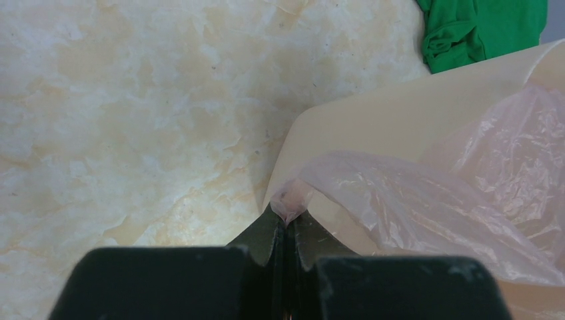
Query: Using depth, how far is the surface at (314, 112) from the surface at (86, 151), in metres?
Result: Around 0.235 m, point to point.
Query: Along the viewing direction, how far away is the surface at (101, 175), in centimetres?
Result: It's 29.0 cm away.
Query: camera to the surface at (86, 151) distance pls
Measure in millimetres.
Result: The depth is 283 mm.
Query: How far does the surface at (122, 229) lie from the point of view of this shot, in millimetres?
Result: That's 302 mm.
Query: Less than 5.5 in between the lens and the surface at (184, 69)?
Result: Nope.
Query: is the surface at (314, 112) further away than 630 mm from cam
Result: Nope.
